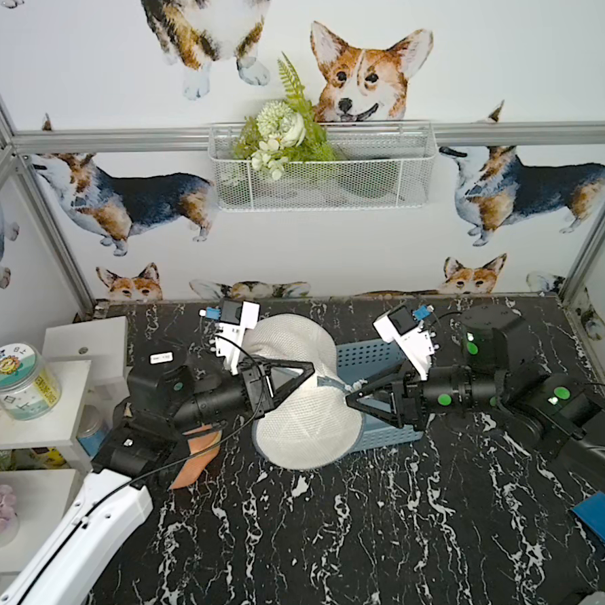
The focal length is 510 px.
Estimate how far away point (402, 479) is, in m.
0.942
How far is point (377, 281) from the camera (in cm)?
124.8
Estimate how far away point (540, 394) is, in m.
0.532
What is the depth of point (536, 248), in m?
1.177
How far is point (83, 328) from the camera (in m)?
0.986
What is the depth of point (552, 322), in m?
1.201
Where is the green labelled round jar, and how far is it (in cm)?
(22, 383), 70.6 cm
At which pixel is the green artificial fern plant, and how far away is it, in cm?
(285, 132), 78.9 cm
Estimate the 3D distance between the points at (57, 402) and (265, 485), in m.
0.386
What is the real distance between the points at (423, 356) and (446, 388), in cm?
4.8
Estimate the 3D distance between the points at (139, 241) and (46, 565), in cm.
82.4
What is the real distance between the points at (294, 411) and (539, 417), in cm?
30.1
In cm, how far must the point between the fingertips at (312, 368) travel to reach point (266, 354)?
6.3
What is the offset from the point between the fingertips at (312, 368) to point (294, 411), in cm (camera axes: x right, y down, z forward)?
-2.4, 5.9, 1.4
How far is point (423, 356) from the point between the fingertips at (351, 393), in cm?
11.1
